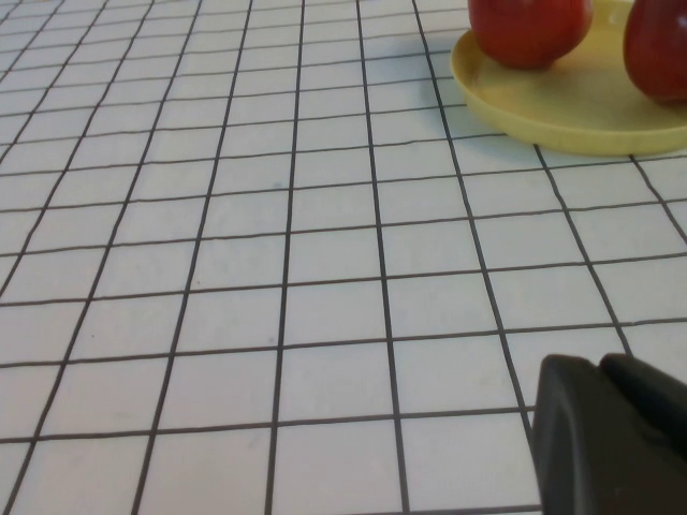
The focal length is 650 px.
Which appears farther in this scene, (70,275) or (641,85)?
(641,85)

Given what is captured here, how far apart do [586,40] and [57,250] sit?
0.38m

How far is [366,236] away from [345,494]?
0.14 metres

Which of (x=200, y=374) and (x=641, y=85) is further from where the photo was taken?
(x=641, y=85)

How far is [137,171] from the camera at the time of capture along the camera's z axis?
409 millimetres

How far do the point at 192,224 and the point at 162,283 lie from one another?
47 mm

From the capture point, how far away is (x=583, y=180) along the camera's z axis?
0.35 metres

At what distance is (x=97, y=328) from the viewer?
0.31m

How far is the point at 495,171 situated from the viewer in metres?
0.37

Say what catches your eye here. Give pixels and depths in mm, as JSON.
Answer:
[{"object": "yellow plate", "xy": [559, 114], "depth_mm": 399}]

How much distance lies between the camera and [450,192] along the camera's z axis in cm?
35.6

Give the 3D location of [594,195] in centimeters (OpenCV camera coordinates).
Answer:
(13.3, -3.7, 34.0)

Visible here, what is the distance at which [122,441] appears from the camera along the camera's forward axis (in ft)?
0.85

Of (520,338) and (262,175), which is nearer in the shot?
(520,338)

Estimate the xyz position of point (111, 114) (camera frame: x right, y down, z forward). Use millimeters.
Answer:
(-163, -109, 468)

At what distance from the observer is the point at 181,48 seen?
0.54 meters

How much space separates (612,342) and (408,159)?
166 mm

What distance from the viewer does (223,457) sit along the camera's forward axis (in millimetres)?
250
